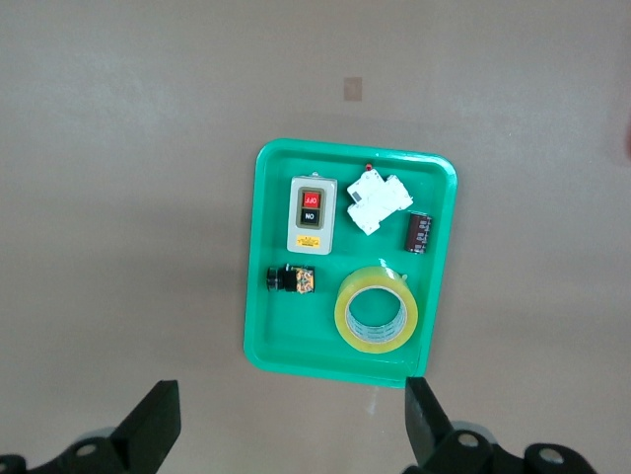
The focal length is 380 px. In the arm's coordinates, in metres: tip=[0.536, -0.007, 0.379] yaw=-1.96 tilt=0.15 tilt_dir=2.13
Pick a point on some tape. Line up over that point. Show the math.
Tape: pixel (376, 340)
Where the gripper would land: (334, 232)
Offset right in the picture ≈ 0.057 m
Offset up in the picture ≈ -0.152 m
Picture right, in the arm's axes = (cos(yaw), sin(yaw)) = (cos(-1.96), sin(-1.96)) = (-0.379, -0.925)
Picture up, in the arm's axes = (-sin(yaw), cos(yaw)) = (0.925, -0.379)
Move = offset right × picture right + offset up × picture up = 0.057 × (-0.379, -0.925) + (-0.152) × (0.925, -0.379) = (-0.162, 0.005) m
Goal = tip + move = (0.536, -0.007) + (-0.162, 0.005) = (0.374, -0.002) m
Length of the move = √((-0.162)² + 0.005²) = 0.162 m
Already lined up (within 0.02 m)? 0.162 ≥ 0.02, so no
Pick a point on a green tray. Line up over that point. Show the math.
Green tray: pixel (292, 336)
Where the gripper would land: (334, 232)
Offset right in the picture ≈ -0.067 m
Offset up in the picture ≈ -0.166 m
Picture right, in the arm's axes = (cos(yaw), sin(yaw)) = (cos(-1.96), sin(-1.96)) = (-0.379, -0.925)
Picture up, in the arm's axes = (-sin(yaw), cos(yaw)) = (0.925, -0.379)
Move = offset right × picture right + offset up × picture up = -0.067 × (-0.379, -0.925) + (-0.166) × (0.925, -0.379) = (-0.128, 0.125) m
Goal = tip + move = (0.536, -0.007) + (-0.128, 0.125) = (0.408, 0.118) m
Length of the move = √((-0.128)² + 0.125²) = 0.179 m
Already lined up (within 0.02 m)? 0.179 ≥ 0.02, so no
